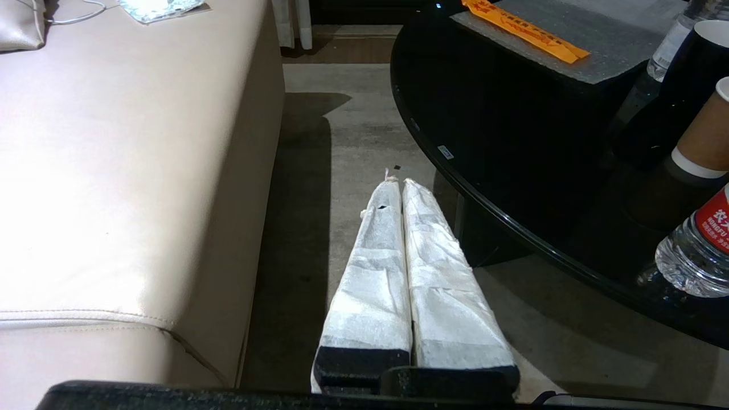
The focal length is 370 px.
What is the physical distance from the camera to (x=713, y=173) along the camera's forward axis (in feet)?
1.40

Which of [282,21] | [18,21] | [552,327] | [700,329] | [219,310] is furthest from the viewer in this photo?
[282,21]

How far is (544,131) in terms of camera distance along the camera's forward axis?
1.610 feet

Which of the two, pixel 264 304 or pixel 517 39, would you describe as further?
pixel 264 304

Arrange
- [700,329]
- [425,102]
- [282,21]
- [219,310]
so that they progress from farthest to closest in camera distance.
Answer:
1. [282,21]
2. [425,102]
3. [219,310]
4. [700,329]

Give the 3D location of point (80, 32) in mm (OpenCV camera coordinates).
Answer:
(-483, -306, 625)

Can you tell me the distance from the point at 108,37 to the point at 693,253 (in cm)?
83.5

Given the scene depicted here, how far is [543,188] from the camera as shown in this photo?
421mm

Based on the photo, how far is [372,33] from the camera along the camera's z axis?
1589mm

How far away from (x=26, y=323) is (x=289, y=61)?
52.03 inches

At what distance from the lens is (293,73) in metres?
1.38

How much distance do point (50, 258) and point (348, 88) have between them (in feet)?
3.62

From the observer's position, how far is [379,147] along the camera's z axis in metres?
1.11

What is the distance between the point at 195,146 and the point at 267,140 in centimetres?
28.2

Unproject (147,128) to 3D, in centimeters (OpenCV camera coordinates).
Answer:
(-27.8, -10.7, 47.3)

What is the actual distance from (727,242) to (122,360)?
49.3 cm

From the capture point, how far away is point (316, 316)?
76.6 centimetres

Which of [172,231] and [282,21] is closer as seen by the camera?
[172,231]

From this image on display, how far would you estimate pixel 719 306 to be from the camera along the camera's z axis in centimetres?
32.7

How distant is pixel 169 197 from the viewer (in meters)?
0.41

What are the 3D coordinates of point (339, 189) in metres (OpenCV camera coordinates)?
(-0.067, -0.060, 0.997)

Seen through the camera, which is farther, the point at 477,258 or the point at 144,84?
the point at 477,258

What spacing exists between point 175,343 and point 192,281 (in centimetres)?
5.9
